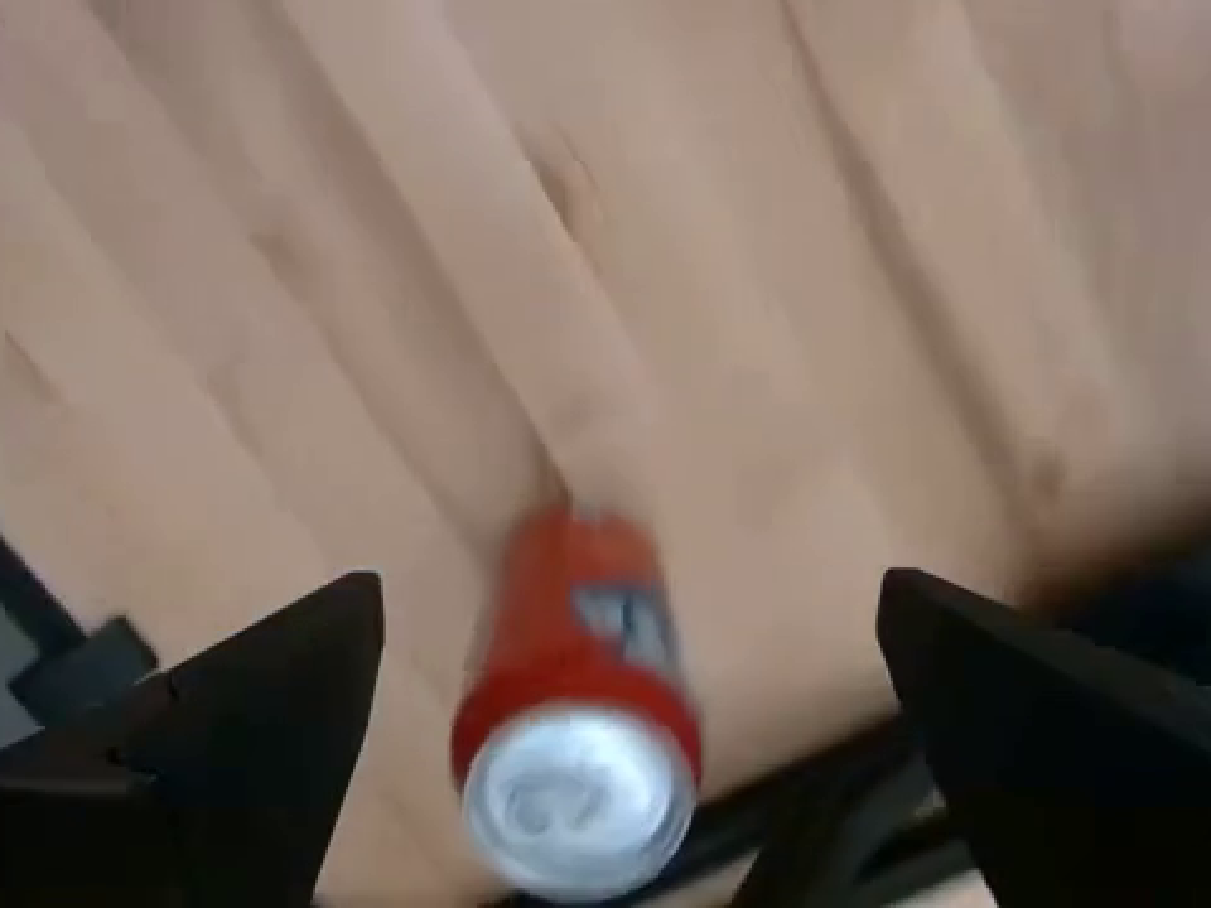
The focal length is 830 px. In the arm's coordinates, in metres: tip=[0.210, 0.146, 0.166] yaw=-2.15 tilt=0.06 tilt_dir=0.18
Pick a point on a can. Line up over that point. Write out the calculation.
Can: pixel (576, 702)
Spot straight below the gripper: (620, 348)
Offset right in the picture ≈ -0.012 m
Offset up in the picture ≈ -0.059 m
Picture right, in the arm's axes = (cos(yaw), sin(yaw)) = (cos(-2.15), sin(-2.15)) = (-0.547, -0.837)
Picture up, in the arm's axes = (-sin(yaw), cos(yaw)) = (0.837, -0.547)
Move = offset right × picture right + offset up × picture up = -0.012 × (-0.547, -0.837) + (-0.059) × (0.837, -0.547) = (-0.043, 0.042) m
Goal = tip + move = (0.210, 0.146) + (-0.043, 0.042) = (0.167, 0.188) m
Length of the move = √((-0.043)² + 0.042²) = 0.060 m
Already lined up (within 0.02 m)? 0.060 ≥ 0.02, so no
